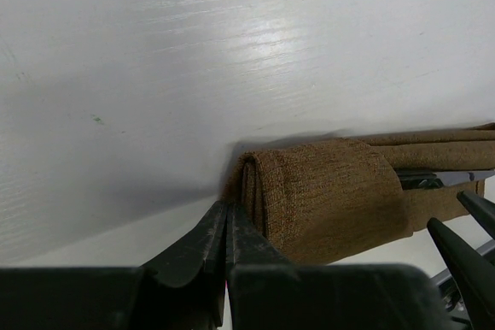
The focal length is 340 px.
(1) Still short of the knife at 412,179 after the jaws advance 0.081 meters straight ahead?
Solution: no
